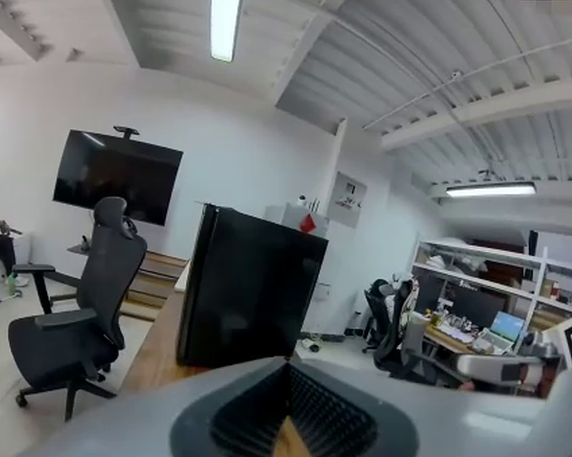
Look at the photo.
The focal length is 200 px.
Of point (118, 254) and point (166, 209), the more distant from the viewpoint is point (166, 209).
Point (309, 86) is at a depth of 214 cm.
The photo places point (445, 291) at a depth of 302 cm.
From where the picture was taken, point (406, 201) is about 308 cm away.
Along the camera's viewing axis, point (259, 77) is 205 cm out.
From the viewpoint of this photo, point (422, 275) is 300 cm away.
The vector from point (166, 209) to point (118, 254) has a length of 93 cm.
